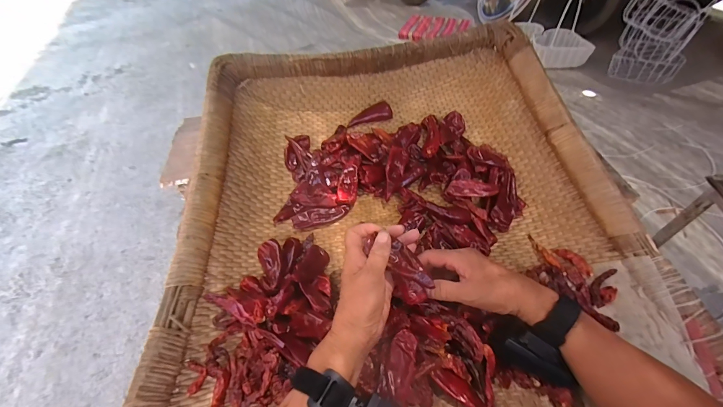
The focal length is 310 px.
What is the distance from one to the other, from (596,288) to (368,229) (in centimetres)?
30.7

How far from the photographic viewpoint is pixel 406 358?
0.333 m

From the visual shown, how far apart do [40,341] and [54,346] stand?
0.165ft

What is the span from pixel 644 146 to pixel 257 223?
5.200 ft

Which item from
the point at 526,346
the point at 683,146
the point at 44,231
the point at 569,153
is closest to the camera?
the point at 526,346

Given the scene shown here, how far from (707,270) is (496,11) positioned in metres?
1.946

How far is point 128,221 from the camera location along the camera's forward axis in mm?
1141

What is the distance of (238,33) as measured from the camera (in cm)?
235.0

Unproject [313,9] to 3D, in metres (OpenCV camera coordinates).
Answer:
(-0.393, -1.575, 2.518)

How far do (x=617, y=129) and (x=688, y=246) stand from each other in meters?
0.607

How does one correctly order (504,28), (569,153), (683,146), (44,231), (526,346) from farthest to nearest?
1. (683,146)
2. (44,231)
3. (504,28)
4. (569,153)
5. (526,346)

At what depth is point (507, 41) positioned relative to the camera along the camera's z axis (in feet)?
1.828

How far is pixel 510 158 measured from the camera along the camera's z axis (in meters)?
0.529

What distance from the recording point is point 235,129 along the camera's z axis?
535mm

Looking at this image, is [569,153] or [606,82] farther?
[606,82]

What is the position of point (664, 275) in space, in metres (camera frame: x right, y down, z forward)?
(0.362, 0.085, 0.370)

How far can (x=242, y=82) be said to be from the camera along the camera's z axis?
1.820 ft

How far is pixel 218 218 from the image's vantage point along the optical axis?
0.458 m

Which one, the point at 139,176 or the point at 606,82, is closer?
the point at 139,176

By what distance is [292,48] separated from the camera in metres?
2.129

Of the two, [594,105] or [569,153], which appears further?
[594,105]

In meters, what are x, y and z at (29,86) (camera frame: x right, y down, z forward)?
(-2.061, -0.729, 1.928)

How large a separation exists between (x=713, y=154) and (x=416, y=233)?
5.498 feet
